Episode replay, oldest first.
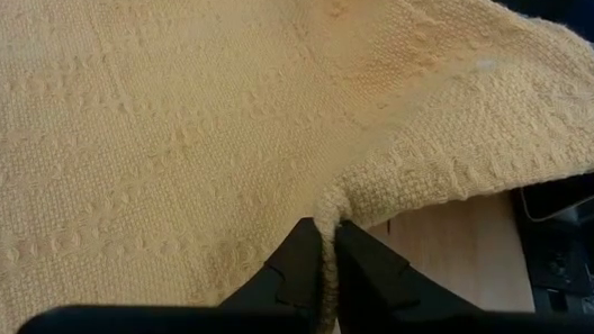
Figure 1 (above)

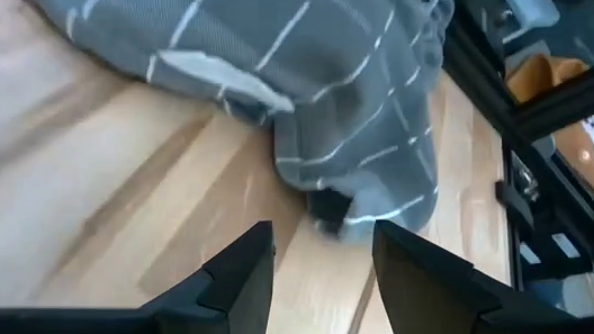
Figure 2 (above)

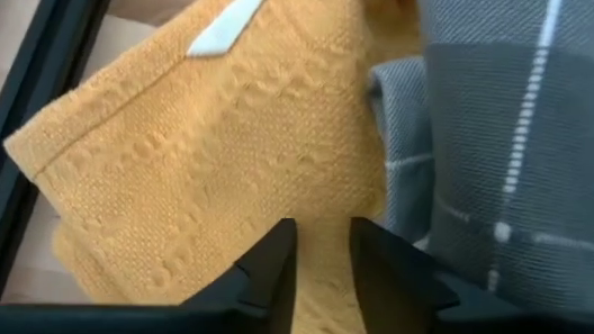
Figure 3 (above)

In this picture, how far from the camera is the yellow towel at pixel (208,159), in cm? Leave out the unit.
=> 12.0
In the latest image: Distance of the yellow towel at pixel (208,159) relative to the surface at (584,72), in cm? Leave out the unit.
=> 9.8
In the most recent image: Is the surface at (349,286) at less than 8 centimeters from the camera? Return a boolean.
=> False
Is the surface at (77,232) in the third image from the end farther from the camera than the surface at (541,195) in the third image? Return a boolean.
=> True
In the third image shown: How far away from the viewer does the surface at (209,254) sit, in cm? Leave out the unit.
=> 12.6
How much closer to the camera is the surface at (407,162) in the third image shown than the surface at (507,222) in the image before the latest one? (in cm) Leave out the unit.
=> 25.8
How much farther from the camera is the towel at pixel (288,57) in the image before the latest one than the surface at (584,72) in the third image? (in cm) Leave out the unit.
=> 7.5
